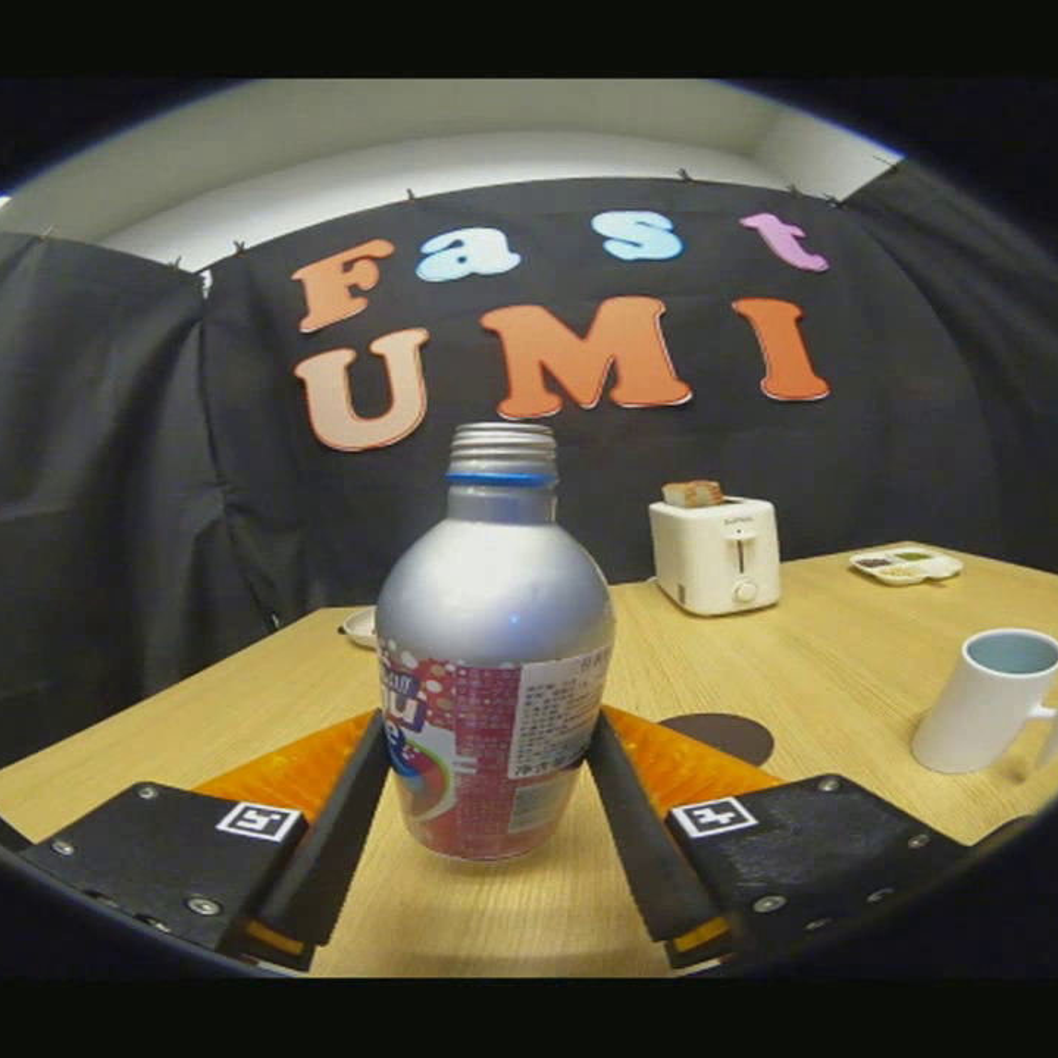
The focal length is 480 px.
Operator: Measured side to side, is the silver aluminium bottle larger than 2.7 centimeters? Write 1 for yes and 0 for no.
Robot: 1
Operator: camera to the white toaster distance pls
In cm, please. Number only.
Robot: 54.7
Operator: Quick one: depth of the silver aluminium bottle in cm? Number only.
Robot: 9.8
